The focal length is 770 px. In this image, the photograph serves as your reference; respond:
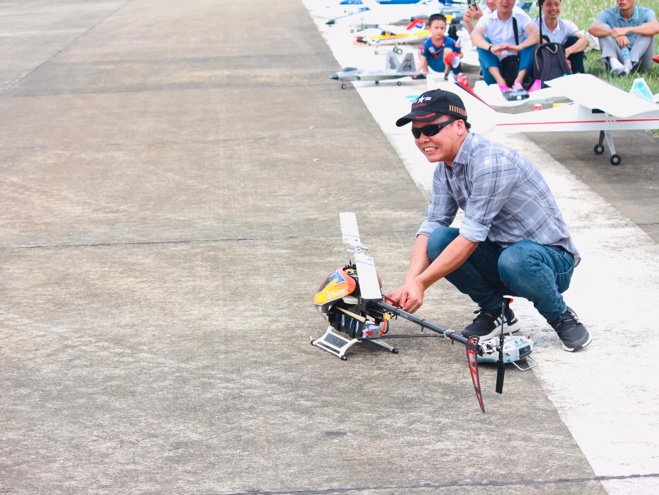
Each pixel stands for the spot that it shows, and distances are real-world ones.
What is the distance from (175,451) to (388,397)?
1.01m

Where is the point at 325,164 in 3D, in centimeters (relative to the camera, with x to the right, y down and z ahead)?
(-4, -83, 768)

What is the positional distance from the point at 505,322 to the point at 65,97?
29.1 ft

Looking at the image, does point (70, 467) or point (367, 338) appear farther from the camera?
point (367, 338)

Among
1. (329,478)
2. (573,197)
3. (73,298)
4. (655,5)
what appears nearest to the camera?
(329,478)

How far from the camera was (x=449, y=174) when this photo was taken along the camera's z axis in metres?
3.83

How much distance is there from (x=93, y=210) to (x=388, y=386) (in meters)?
3.71

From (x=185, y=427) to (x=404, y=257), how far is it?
2394mm

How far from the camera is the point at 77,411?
3504 mm

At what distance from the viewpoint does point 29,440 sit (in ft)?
10.8

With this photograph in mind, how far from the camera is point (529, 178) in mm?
3730

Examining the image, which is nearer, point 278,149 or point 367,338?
point 367,338

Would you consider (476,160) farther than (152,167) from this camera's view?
No

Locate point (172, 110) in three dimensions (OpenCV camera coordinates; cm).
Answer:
(-207, -182, 1015)

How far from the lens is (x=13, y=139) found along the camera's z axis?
28.8 feet

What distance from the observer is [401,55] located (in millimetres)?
12340

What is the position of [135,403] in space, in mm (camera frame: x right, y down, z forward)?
(-907, 725, 3574)

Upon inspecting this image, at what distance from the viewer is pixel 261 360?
3.97m

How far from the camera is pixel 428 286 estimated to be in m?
3.65

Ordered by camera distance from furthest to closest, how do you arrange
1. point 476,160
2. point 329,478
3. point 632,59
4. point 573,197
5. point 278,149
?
point 632,59 > point 278,149 > point 573,197 > point 476,160 > point 329,478

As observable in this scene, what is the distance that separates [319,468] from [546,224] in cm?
165

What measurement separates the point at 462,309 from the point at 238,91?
7.51 metres

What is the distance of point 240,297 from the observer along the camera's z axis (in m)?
4.77
